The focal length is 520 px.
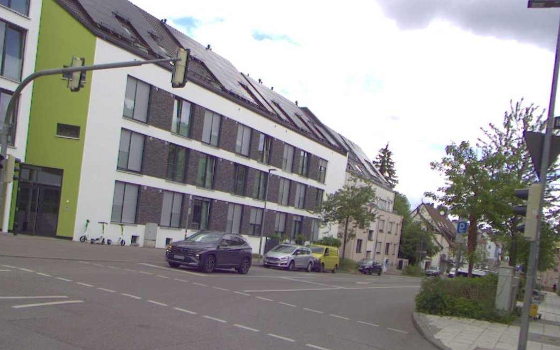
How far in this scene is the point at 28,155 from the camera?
86.5 ft

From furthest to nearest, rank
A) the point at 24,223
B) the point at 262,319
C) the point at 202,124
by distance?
the point at 202,124, the point at 24,223, the point at 262,319

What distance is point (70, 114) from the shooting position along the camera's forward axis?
27.1 meters

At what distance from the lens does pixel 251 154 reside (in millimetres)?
41726

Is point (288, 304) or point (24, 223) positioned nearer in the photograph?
point (288, 304)

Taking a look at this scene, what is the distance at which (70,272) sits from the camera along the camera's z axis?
12.6m

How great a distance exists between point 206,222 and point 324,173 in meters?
20.4

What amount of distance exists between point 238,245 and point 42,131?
12.7m

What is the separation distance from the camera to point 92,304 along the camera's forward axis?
27.9ft

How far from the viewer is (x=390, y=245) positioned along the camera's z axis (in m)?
71.4

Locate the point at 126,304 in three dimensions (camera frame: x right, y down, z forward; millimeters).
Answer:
(-2737, 2221, 8999)

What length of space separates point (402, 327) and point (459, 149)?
7990 millimetres

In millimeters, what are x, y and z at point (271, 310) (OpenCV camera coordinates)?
(-194, 2862, 11301)

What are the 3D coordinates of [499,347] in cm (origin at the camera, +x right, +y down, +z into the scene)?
(442, 336, 1070)

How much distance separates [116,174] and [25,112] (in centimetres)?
635

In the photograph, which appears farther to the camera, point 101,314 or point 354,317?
point 354,317

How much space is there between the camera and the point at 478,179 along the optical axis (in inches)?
666

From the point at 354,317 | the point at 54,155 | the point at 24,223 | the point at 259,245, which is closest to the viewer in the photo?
the point at 354,317

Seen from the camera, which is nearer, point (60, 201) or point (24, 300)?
point (24, 300)

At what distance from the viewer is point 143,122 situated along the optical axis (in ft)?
102

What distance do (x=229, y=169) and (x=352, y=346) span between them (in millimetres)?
31011

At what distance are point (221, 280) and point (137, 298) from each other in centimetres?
721

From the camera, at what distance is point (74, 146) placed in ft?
88.8
